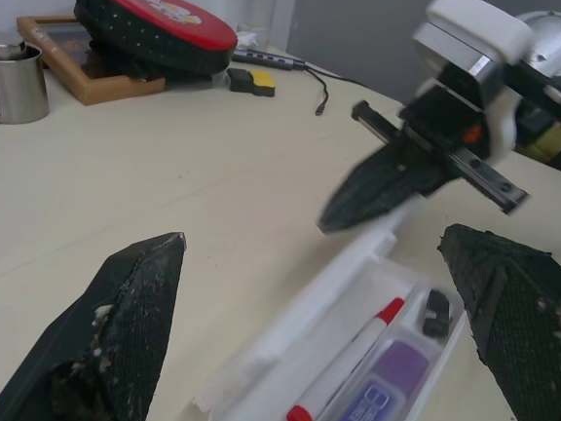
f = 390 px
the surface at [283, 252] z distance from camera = 335 mm
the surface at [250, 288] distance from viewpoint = 296 mm
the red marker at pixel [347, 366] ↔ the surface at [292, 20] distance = 904 mm
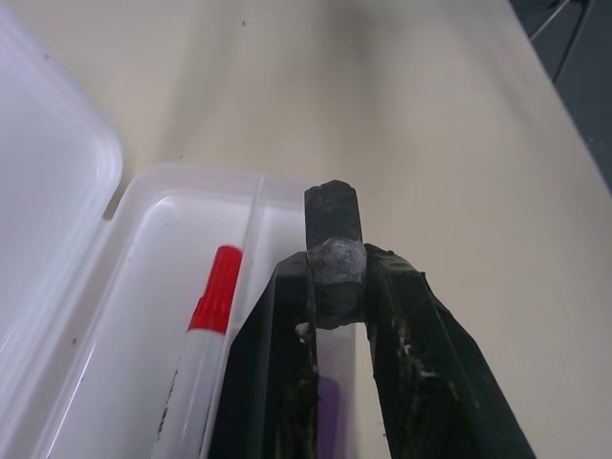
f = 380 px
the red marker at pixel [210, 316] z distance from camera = 133 mm
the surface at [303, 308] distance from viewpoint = 70 mm
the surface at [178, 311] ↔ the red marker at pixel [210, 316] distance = 20 mm
